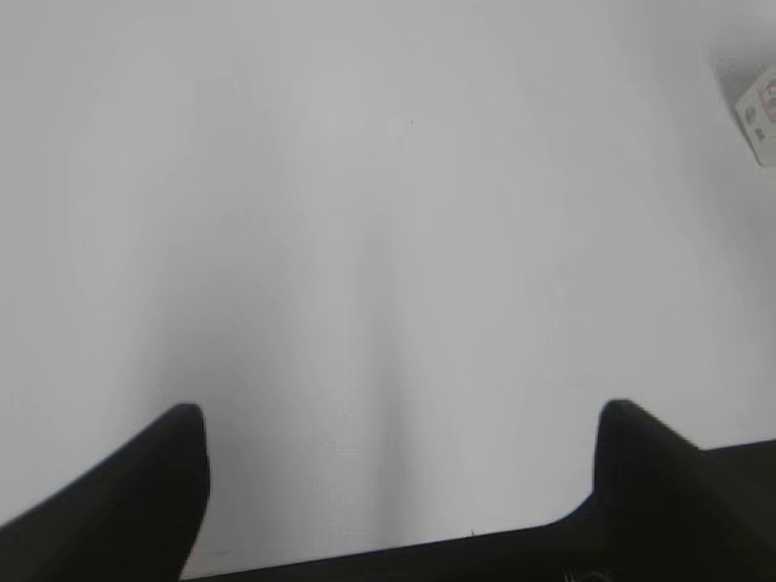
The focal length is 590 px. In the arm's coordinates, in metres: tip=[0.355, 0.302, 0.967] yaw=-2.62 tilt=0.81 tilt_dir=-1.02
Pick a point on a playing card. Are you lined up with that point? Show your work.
Playing card: at (762, 112)
Where the gripper would land, going straight down: (405, 510)
Offset right in the image ≈ 0.227 m
Offset up in the image ≈ 0.236 m
Image right, in the arm's axes = (cos(yaw), sin(yaw)) = (cos(-2.62), sin(-2.62)) = (-0.867, -0.498)
Image up, in the arm's axes = (-sin(yaw), cos(yaw)) = (0.498, -0.867)
Move = offset right × image right + offset up × image up = 0.227 × (-0.867, -0.498) + 0.236 × (0.498, -0.867) = (-0.079, -0.318) m
Target = tip + move = (0.355, 0.302) + (-0.079, -0.318) = (0.276, -0.016) m
Distance to move = √((-0.079)² + (-0.318)²) = 0.328 m
Lined up (within 0.02 m)? 0.328 ≥ 0.02, so no
